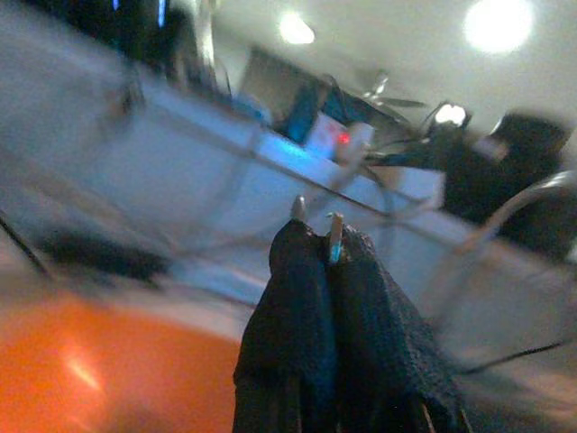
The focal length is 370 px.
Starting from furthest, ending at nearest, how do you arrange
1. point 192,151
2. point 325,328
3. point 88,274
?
point 192,151 → point 88,274 → point 325,328

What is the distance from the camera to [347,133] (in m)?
0.53

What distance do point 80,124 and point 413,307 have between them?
47.0 cm

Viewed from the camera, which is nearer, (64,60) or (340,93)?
(64,60)

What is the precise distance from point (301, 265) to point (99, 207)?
0.45 m

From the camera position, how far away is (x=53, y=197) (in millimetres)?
438

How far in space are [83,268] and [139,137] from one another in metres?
0.17

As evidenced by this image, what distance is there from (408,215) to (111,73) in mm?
427

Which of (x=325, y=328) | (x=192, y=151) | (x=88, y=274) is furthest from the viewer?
(x=192, y=151)

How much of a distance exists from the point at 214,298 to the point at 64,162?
0.25 meters

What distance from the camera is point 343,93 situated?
539 millimetres

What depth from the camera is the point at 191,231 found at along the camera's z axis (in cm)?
48.2

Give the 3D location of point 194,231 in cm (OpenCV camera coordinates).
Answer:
(-12.8, 1.7, 48.3)

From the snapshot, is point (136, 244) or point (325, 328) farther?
point (136, 244)

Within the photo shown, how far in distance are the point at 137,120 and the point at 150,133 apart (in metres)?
0.02

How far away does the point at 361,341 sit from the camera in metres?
0.06

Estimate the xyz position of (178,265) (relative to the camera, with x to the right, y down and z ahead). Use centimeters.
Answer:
(-15.0, 6.2, 48.5)

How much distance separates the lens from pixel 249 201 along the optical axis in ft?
1.61

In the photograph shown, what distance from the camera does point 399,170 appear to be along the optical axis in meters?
0.50

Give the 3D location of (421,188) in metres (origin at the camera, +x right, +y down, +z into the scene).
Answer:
(0.182, -0.043, 0.508)

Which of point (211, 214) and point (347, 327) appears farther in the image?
point (211, 214)

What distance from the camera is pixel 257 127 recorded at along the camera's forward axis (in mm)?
462

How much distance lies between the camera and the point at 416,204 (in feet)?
1.70
